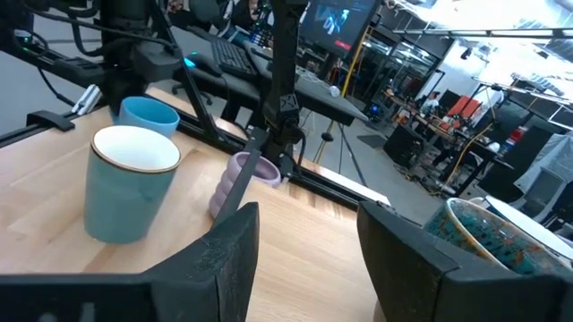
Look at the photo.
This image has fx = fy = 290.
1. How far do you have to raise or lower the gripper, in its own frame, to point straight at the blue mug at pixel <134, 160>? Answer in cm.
4.9 centimeters down.
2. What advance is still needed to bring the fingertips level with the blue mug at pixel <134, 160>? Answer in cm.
Roughly 18.9 centimeters.
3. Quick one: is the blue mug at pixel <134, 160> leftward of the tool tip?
yes
